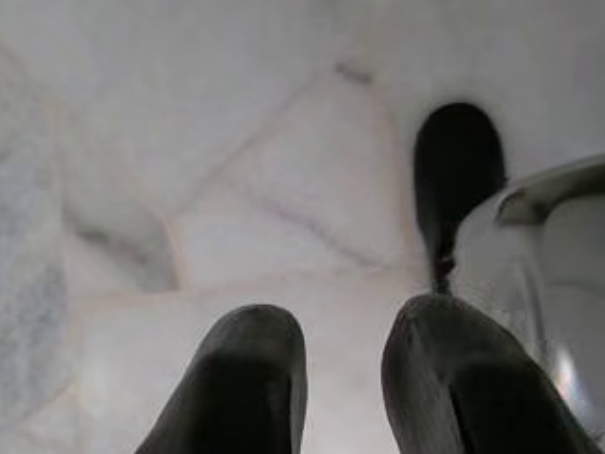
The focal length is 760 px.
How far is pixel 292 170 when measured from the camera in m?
0.649

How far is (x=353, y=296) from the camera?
2.135 feet

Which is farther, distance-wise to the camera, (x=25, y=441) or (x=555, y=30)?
(x=25, y=441)

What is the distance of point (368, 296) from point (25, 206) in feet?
1.046

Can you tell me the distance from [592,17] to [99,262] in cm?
46.0

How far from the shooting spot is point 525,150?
2.042ft

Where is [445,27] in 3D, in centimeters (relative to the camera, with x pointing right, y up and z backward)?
(11.4, 16.0, -62.4)

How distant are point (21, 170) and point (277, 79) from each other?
0.245 meters

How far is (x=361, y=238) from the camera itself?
64.6cm

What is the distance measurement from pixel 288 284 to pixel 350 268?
0.055 metres

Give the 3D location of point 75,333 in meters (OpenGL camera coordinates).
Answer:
(-0.209, -0.098, -0.689)

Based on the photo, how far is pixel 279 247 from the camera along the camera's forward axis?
2.153 ft

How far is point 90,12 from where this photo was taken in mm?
660

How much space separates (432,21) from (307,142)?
0.140 meters

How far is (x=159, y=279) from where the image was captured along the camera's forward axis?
0.673 metres

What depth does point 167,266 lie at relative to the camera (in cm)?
67.1

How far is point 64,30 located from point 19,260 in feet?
0.684

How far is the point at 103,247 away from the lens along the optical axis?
0.678 meters

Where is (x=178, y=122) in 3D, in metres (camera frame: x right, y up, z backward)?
(-0.107, 0.089, -0.658)

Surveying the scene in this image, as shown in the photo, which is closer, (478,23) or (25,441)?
(478,23)
